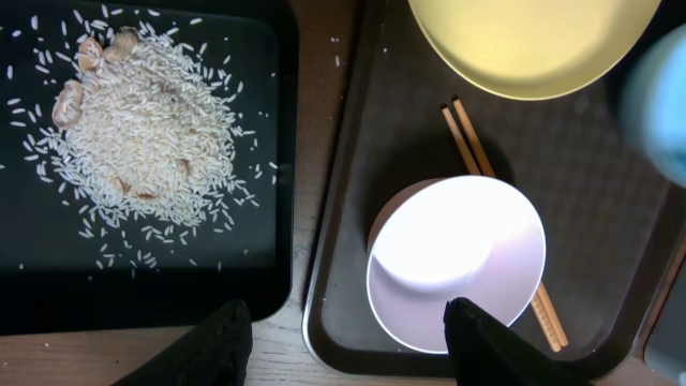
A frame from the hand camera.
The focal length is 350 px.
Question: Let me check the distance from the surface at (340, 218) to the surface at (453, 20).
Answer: 0.15 metres

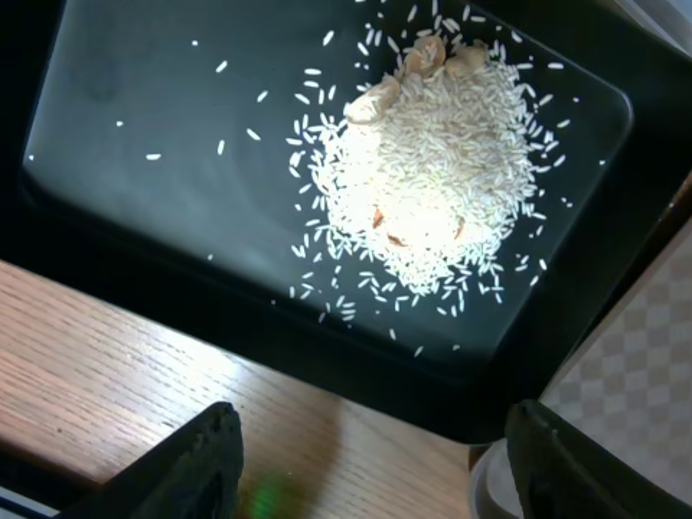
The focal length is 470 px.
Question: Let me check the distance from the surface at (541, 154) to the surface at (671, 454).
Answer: 0.20 metres

